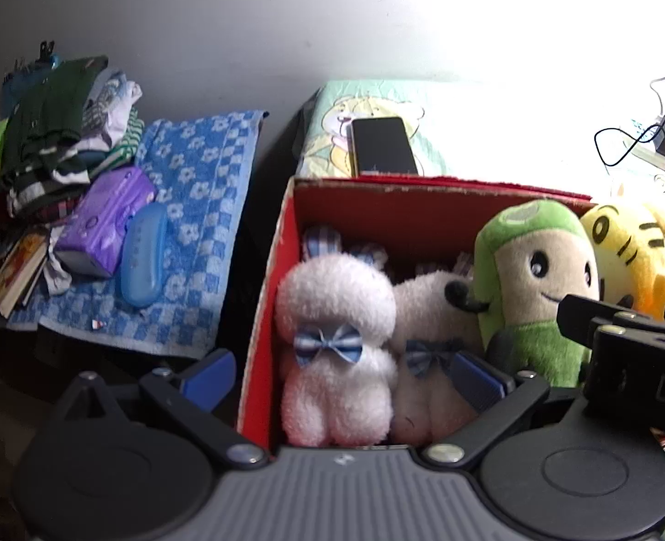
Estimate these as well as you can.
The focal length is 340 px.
How far is the spot at pixel x=284, y=355 from me, looking through this camera (centimetres)? Answer in JSON.
Answer: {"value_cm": 21.2}
how far away is the spot at pixel x=550, y=94 from the camera in this shot
[centimetres] Answer in JSON.
Answer: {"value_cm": 49.3}
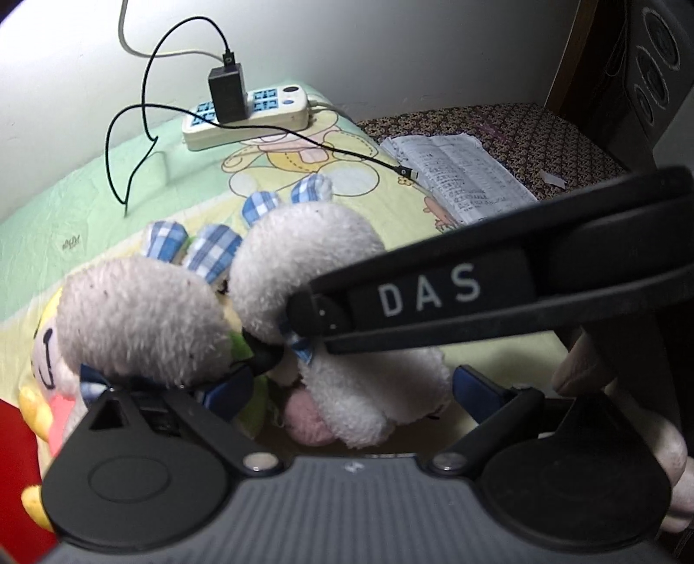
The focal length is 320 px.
How far is the spot at pixel x=152, y=133 from me, looking through this camera (centimetres)? Answer in JSON.
Answer: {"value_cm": 38.5}
how far away is the spot at pixel x=96, y=372 from the camera in this shot
[centimetres] Answer in JSON.
Answer: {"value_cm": 7.8}
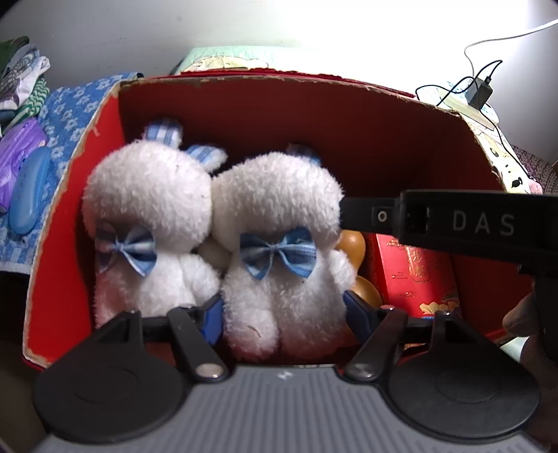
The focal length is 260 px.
How far is the spot at pixel x=402, y=176 from me, looking through this camera (centimetres)? Answer in JSON.
Answer: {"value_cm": 25.5}
how far away is the spot at pixel x=111, y=337 from the camera in this shot
[centimetres] Answer in JSON.
Answer: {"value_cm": 7.0}
